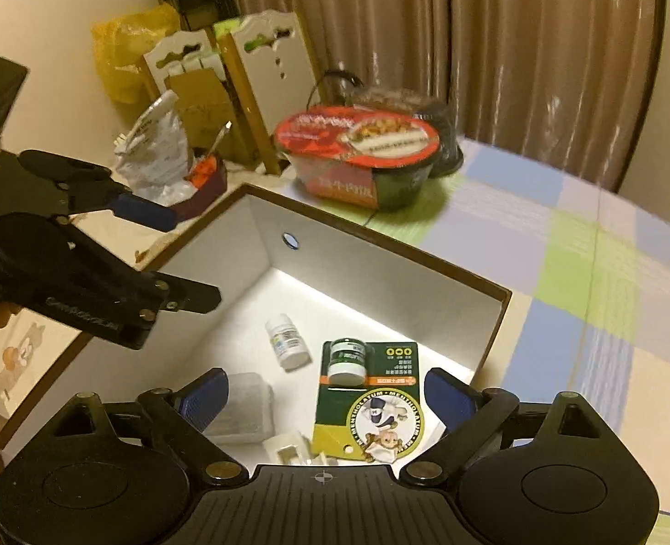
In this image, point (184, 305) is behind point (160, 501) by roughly 0.132 metres.
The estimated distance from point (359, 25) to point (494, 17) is 0.569 metres.
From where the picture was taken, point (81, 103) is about 0.995 metres away.
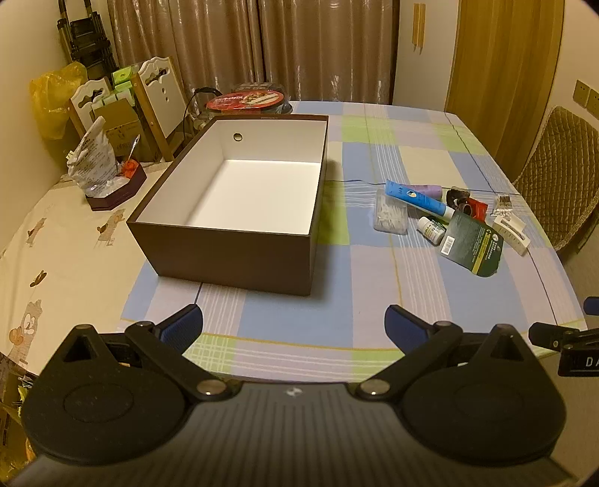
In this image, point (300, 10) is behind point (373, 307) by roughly 0.866 metres.
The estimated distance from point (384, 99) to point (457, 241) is 1.508 metres.
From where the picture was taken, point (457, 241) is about 0.404 metres away.
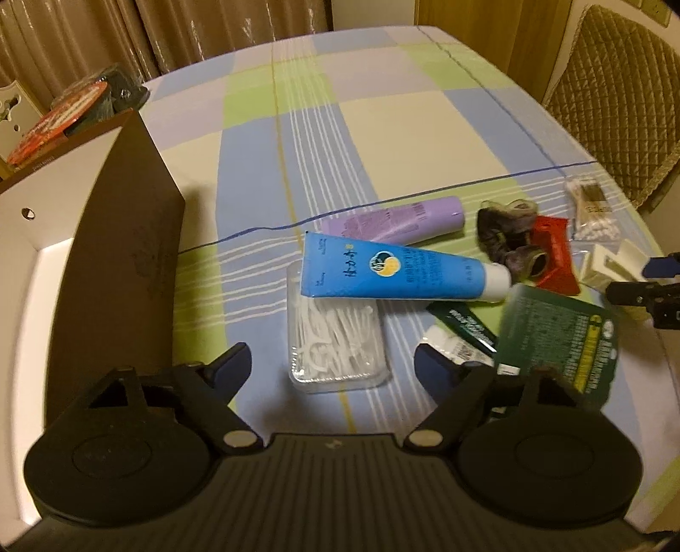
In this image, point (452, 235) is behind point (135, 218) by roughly 0.059 metres.
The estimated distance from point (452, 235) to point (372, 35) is 0.469 metres.
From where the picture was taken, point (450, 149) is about 0.296 metres away.
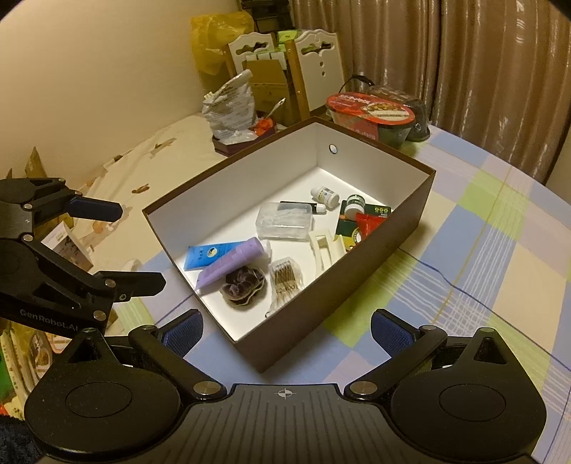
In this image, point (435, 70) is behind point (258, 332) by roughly 0.839 metres.
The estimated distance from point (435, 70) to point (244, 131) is 1.112 metres.
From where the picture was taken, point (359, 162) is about 0.429 metres away.
